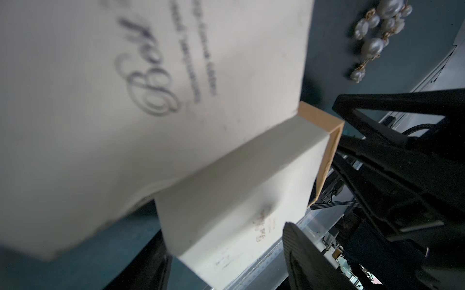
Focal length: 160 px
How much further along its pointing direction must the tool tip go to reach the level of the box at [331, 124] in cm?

2.3 cm

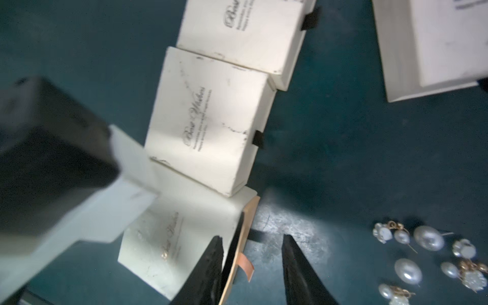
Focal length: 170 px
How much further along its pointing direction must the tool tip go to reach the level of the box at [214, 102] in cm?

5.5 cm

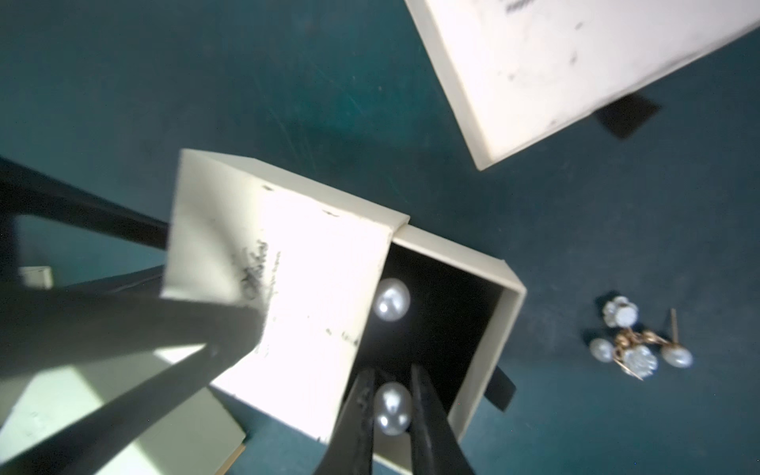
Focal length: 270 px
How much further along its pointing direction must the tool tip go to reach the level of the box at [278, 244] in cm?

1.6 cm

